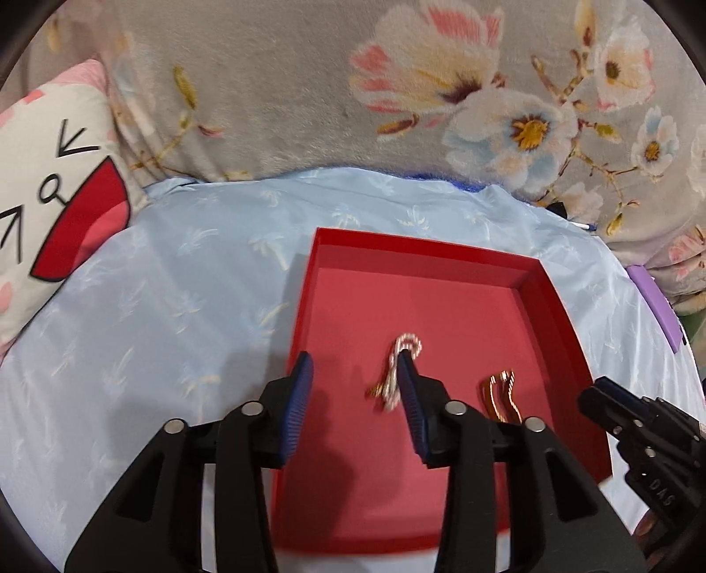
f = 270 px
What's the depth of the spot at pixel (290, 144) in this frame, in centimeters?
33 cm
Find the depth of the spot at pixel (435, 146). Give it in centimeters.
34 cm
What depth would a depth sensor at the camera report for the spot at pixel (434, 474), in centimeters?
15 cm
